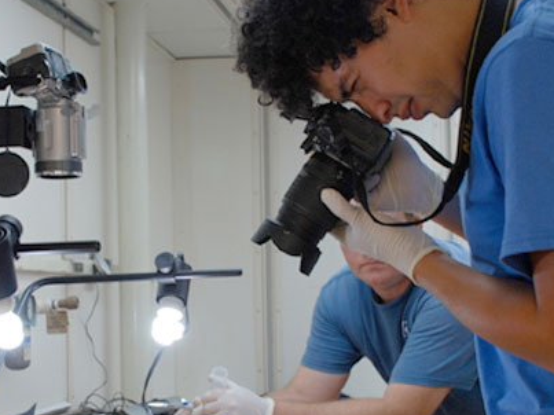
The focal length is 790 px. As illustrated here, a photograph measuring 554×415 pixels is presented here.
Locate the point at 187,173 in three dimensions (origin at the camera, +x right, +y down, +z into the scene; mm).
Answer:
(-455, -171, 4036)

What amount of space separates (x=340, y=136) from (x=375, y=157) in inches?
2.4

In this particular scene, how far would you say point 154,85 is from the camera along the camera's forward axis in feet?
12.5

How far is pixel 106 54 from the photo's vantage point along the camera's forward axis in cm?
320

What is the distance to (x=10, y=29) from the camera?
8.21 ft

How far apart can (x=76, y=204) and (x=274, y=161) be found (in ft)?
4.34

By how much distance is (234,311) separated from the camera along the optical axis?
399cm

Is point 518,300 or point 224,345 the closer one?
point 518,300

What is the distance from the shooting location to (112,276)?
1.47m

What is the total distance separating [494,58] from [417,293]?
51.9 inches

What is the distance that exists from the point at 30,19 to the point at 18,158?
5.39ft

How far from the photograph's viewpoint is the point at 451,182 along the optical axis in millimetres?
940

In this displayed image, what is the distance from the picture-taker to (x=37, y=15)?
269 centimetres

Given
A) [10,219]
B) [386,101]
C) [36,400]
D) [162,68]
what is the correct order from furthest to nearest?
1. [162,68]
2. [36,400]
3. [10,219]
4. [386,101]

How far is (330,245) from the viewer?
3.86 metres

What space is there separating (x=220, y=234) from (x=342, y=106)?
9.70ft

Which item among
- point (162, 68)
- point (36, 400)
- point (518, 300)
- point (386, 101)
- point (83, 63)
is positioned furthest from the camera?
point (162, 68)

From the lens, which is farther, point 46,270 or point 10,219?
point 46,270

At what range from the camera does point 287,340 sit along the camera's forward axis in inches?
155

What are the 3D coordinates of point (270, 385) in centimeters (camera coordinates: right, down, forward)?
(-3, 89, 395)

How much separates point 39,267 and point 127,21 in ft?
3.82

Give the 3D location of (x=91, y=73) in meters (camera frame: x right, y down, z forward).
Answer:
(-0.73, -0.53, 3.12)

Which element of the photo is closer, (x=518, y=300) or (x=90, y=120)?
(x=518, y=300)
